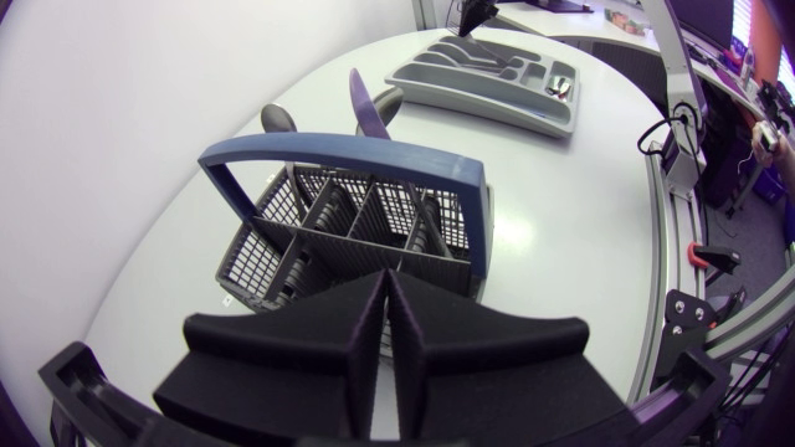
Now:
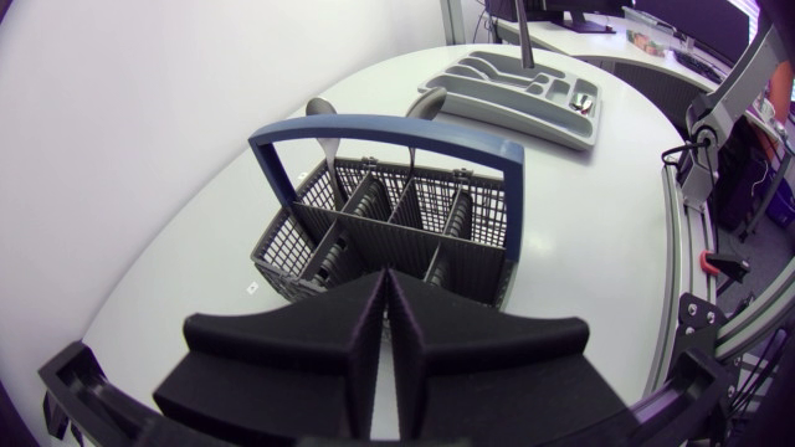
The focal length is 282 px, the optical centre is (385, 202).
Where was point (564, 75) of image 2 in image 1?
[540, 57]
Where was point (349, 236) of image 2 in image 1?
[312, 249]
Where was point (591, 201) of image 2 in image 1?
[571, 192]
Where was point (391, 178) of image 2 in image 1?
[353, 183]
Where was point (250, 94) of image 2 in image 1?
[216, 96]
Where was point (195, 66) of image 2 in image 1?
[159, 73]
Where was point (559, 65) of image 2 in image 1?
[534, 47]
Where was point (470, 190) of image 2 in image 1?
[435, 194]
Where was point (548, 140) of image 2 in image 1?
[524, 129]
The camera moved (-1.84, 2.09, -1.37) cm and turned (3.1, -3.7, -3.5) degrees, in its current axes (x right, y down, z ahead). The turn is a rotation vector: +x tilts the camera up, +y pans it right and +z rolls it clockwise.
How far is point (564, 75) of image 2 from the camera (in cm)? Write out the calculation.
In image 1: (540, 57)
Lens distortion: too large to triangulate
Estimated depth ≈ 52.1 cm
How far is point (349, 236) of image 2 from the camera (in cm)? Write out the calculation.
In image 1: (312, 249)
Lens distortion: small
Corrected for the turn = (312, 249) rotated by (-3.1, 3.7, 3.5) degrees = (327, 260)
Parallax in y = 260 − 236 = 24 px
Pixels from centre = 260 − 202 = 58 px
Depth = (focal length × move down − pixels from centre × move ahead) ÷ parallax = (282 × 2.09 − 58 × (-1.37)) ÷ 24 = (589.38 − (-79.46)) ÷ 24 = 668.84 ÷ 24 = 27.9 cm
